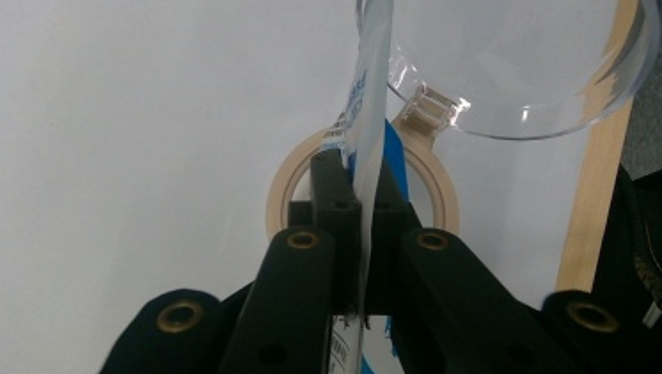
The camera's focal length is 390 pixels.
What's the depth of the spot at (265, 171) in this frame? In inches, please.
About 10.0 inches.
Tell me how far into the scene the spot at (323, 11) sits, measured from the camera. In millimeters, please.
About 272 millimeters.
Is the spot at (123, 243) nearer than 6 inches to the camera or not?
Nope.
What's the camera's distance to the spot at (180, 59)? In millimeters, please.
About 262 millimeters.
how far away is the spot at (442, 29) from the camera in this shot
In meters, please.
About 0.275 meters.
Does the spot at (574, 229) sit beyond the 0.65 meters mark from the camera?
Nope.
